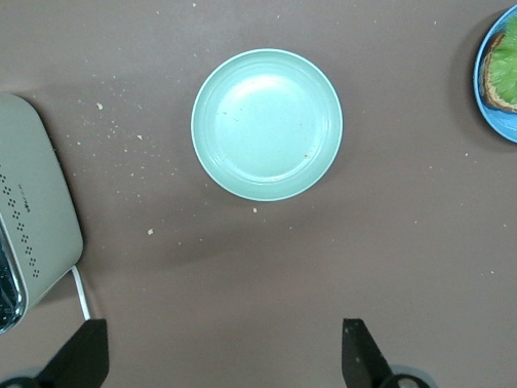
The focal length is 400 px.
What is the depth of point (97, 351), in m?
0.141
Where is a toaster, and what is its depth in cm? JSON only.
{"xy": [0, 236], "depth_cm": 37.5}
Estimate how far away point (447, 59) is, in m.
0.538
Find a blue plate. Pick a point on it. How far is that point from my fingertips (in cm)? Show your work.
Where the fingertips would meet: at (226, 327), depth ≈ 16.4 cm
Blue plate: at (267, 111), depth ≈ 53.4 cm
Ahead = object depth − fingertip depth = 53.4 − 16.4 = 37.0 cm
Right of the fingertips ≈ 3.1 cm
Down from the fingertips ≈ -15.0 cm
Distance = √(ahead² + right² + down²) = √(37.0² + 3.1² + (-15.0)²) = 40.0 cm
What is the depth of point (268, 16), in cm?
51.5
